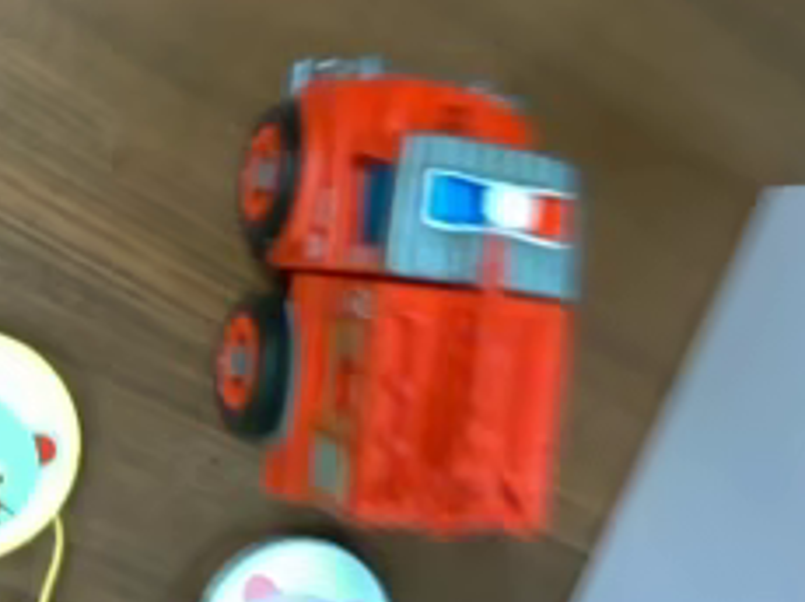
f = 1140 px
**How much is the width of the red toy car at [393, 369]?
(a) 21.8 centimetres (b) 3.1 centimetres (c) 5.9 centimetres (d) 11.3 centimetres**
c

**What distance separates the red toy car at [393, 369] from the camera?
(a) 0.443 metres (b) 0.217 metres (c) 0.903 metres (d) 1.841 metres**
b

